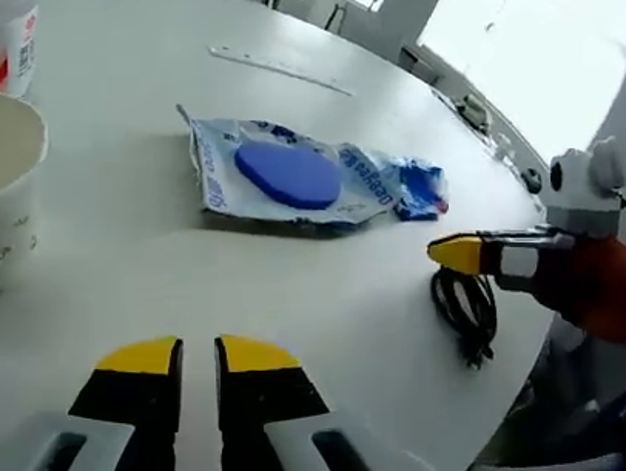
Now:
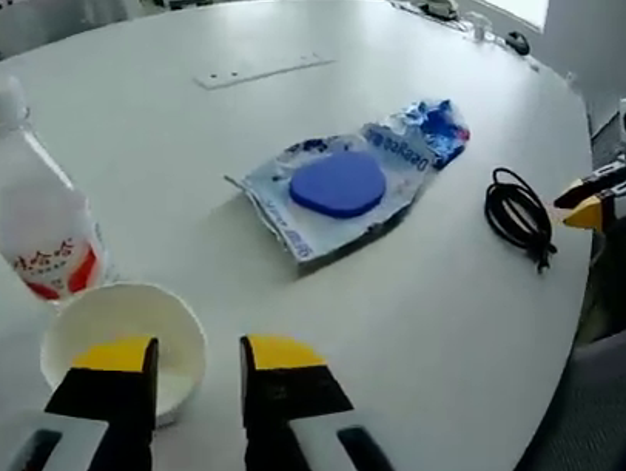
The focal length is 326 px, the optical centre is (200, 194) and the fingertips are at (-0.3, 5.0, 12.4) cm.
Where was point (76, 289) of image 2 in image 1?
out of view
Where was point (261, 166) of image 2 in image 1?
[219, 119]
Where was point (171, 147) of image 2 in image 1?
[149, 76]
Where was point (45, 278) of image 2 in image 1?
out of view
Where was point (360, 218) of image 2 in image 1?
[294, 209]
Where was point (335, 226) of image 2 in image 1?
[265, 203]
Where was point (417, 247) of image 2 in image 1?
[343, 269]
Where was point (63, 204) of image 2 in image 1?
[6, 4]
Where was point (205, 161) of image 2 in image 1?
[170, 98]
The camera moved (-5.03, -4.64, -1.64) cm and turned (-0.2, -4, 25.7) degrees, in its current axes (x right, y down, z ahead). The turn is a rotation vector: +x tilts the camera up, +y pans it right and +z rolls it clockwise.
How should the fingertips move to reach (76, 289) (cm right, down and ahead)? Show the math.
Match in image 1: out of view, so can't triangulate
Depth: about 15.9 cm
Right of the camera: about -6.6 cm
Down from the camera: about 5.0 cm
From the fingertips = (right, down, depth) - fingertips = (-6.6, 5.0, 15.9) - (-0.3, 5.0, 12.4) = (-6.3, 0.0, 3.5) cm
Between the fingers? no
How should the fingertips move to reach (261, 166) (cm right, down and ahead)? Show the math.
Match in image 1: (219, 119)
Lens distortion: small
With the camera's turn undone = (219, 119) rotated by (0.2, 4, -25.7) degrees = (206, 112)
Parallax in x = 206 - 261 = -55 px
Pixels from centre = 206 - 200 = 6 px
Depth = (focal length * move right - pixels from centre * move ahead) / parallax = (326 * (-5.03) - 6 * (-1.64)) / (-55) = (-1639.78 - (-9.84)) / (-55) = -1629.94 / (-55) = 29.6 cm
Right of the camera = (x - centre x) * depth / focal length = (261 - 200) * 29.6 / 326 = 5.5 cm
Down from the camera = (y - centre y) * depth / focal length = (166 - 194) * 29.6 / 326 = -2.5 cm
From the fingertips = (right, down, depth) - fingertips = (5.5, -2.5, 29.6) - (-0.3, 5.0, 12.4) = (5.8, -7.5, 17.2) cm
Between the fingers? no
